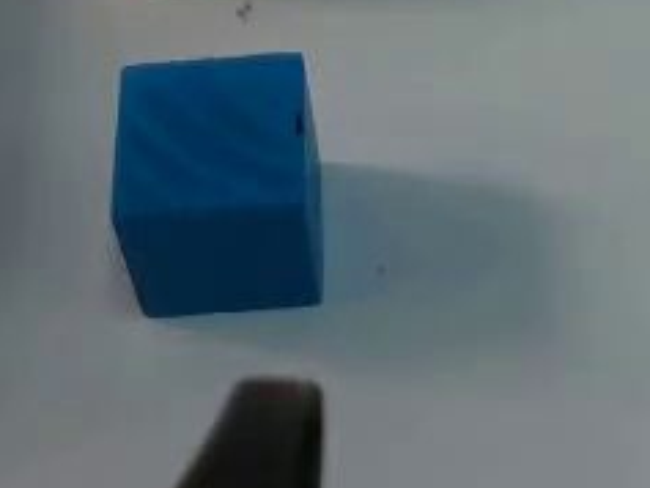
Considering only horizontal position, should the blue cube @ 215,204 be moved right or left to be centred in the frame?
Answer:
Right
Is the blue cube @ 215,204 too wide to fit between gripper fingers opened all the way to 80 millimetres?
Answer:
No
